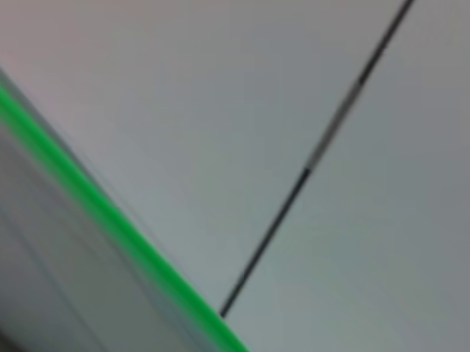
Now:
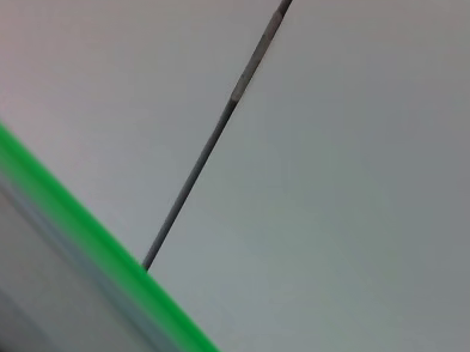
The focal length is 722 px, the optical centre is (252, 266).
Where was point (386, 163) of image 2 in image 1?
[457, 231]
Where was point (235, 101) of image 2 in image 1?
[308, 169]
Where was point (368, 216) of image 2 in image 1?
[438, 282]
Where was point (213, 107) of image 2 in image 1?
[287, 174]
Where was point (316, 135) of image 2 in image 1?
[387, 203]
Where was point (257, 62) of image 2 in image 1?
[332, 133]
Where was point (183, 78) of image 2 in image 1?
[259, 146]
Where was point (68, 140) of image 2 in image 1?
[147, 202]
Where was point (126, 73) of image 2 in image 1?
[205, 141]
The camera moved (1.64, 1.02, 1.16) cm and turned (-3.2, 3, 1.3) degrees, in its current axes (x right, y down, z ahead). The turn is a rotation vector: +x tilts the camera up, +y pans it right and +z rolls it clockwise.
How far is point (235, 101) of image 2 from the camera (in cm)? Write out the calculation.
In image 1: (308, 169)
Lens distortion: small
Corrected for the turn = (308, 169) rotated by (3.2, -3, -1.3) degrees = (268, 127)
Parallax in x = 268 - 235 = 33 px
Pixels from centre = 268 - 252 = 16 px
Depth = (focal length * move right - pixels from centre * move ahead) / parallax = (722 * 1.64 - 16 * 1.16) / 33 = (1184.08 - 18.56) / 33 = 1165.52 / 33 = 35.3 cm
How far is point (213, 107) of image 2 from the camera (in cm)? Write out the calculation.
In image 1: (287, 174)
Lens distortion: small
Corrected for the turn = (287, 174) rotated by (3.2, -3, -1.3) degrees = (247, 132)
Parallax in x = 247 - 213 = 34 px
Pixels from centre = 247 - 252 = -5 px
Depth = (focal length * move right - pixels from centre * move ahead) / parallax = (722 * 1.64 - (-5) * 1.16) / 34 = (1184.08 - (-5.8)) / 34 = 1189.88 / 34 = 35.0 cm
